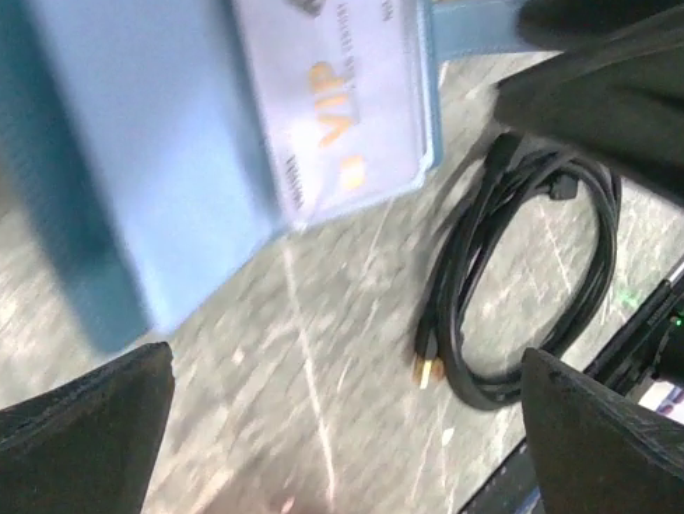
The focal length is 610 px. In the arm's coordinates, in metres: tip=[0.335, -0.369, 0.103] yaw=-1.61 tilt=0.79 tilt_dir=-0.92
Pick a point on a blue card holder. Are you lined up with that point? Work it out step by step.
Blue card holder: at (150, 238)
Spot straight below the gripper: (230, 278)
Offset right in the picture ≈ -0.027 m
Offset up in the picture ≈ 0.023 m
Picture right, in the arm's axes = (cos(yaw), sin(yaw)) = (cos(-1.61), sin(-1.61)) = (-0.039, -0.999)
Picture up, in the arm's axes = (-sin(yaw), cos(yaw)) = (0.999, -0.039)
Move = offset right × picture right + offset up × picture up = -0.027 × (-0.039, -0.999) + 0.023 × (0.999, -0.039) = (0.024, 0.026) m
Target = tip + move = (0.335, -0.369) + (0.024, 0.026) = (0.359, -0.343) m
Distance to move = √(0.024² + 0.026²) = 0.035 m
Lined up (within 0.02 m)? 0.035 ≥ 0.02, so no
